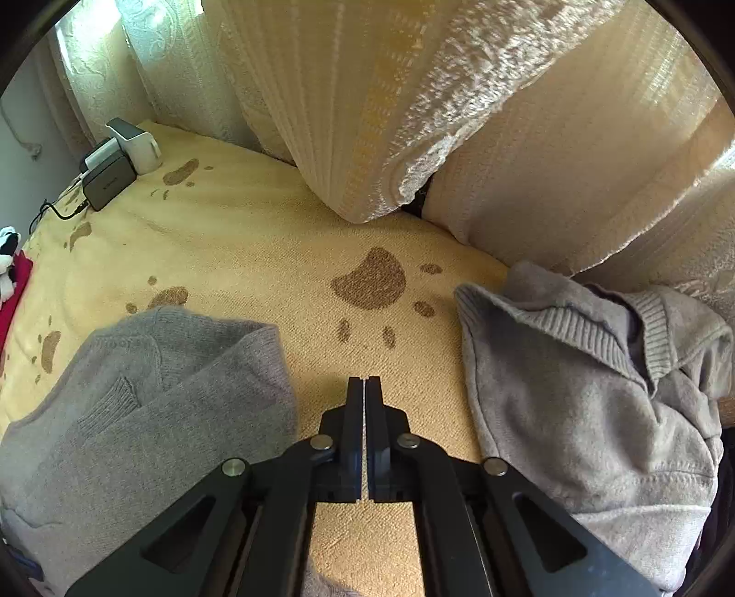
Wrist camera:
Q1. Pixel (502, 214) or pixel (194, 105), which one's closer?
A1. pixel (502, 214)

Q2. Pixel (395, 280) or pixel (166, 485), which one's closer?
A2. pixel (166, 485)

Q3. Pixel (333, 358) or pixel (290, 471), which one's closer?
A3. pixel (290, 471)

Q4. What distance is pixel (559, 217) from the camera at?
A4. approx. 10.7 cm

Q5. Q: distance between pixel (395, 280) and pixel (502, 214)?
A5. approx. 7.2 cm

